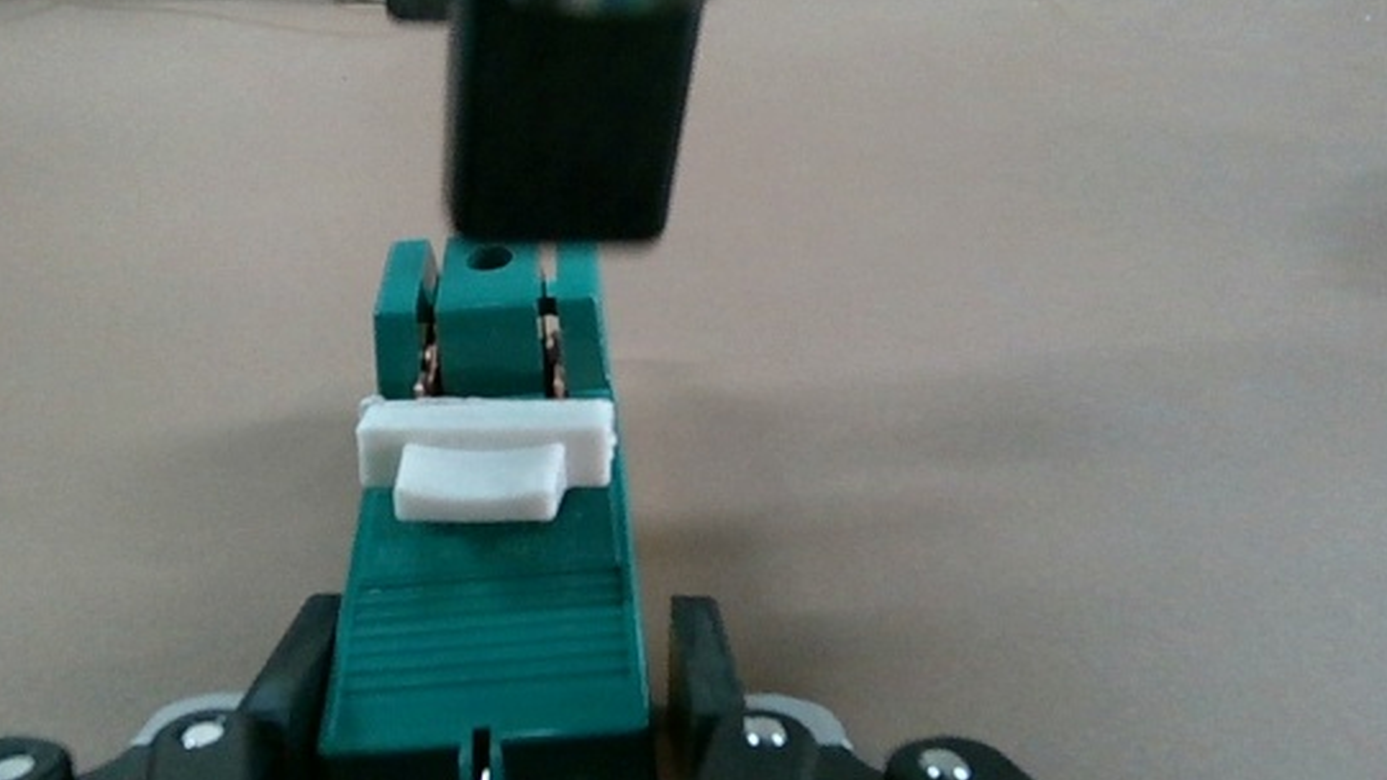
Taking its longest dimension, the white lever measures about 4 cm.
